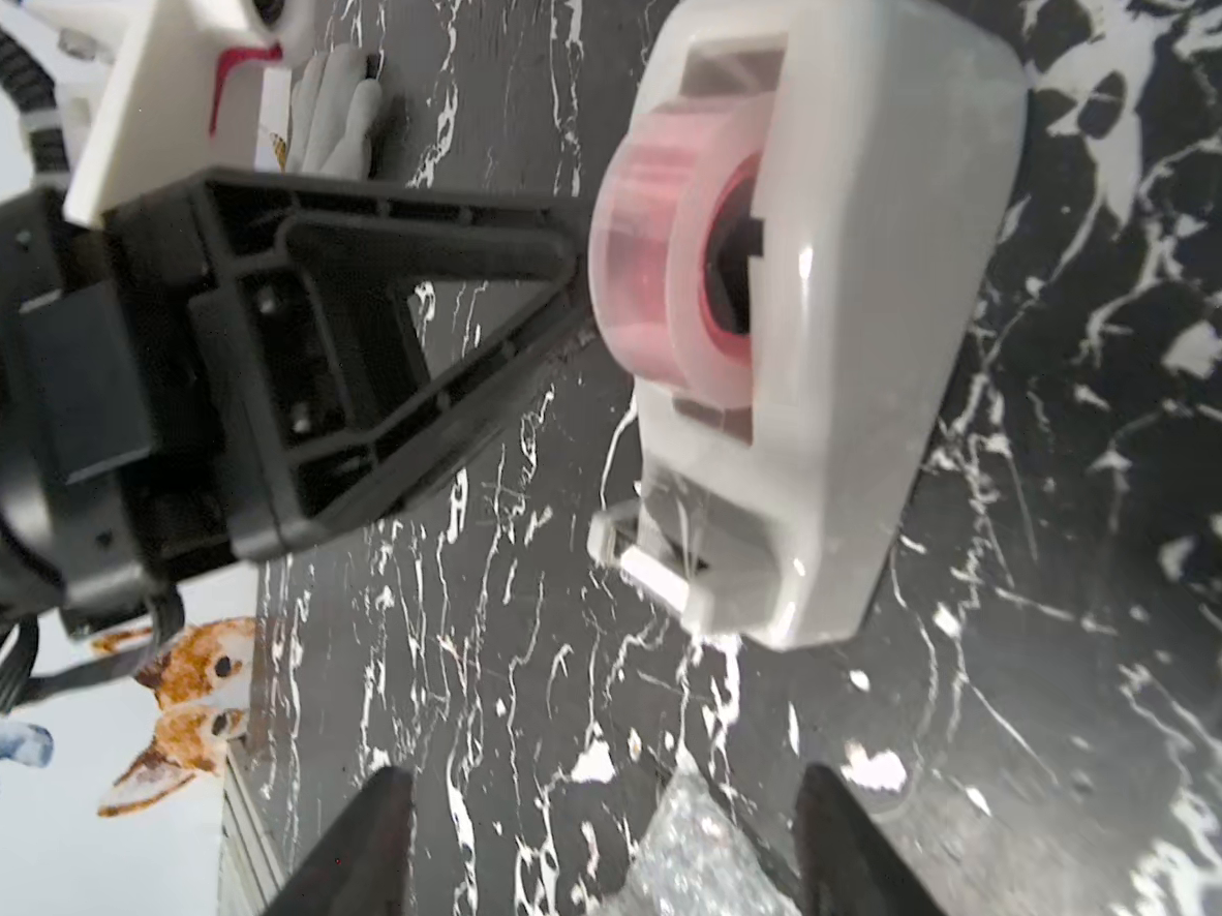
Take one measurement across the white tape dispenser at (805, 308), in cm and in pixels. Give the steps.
Real size ~ 7.4 cm
Edge pixels: (592, 234), (954, 361)
Size in pixels = sqrt((954 - 592)**2 + (361 - 234)**2) = 384 px
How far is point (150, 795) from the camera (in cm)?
56.5
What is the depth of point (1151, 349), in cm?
11.4
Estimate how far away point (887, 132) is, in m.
0.109
